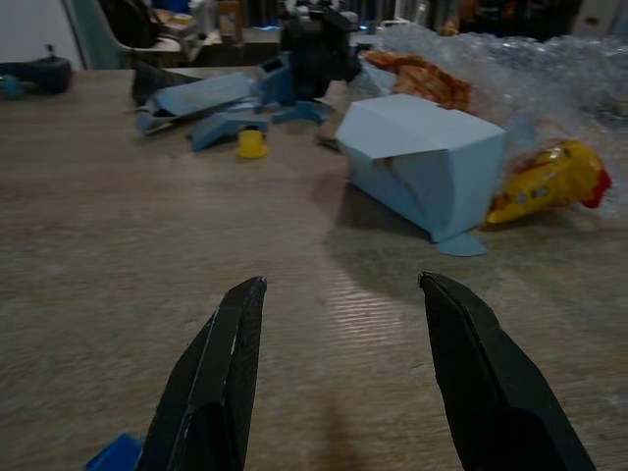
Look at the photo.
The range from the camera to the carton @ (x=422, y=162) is 8.6 inches.
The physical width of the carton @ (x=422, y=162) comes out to 3.9 inches.
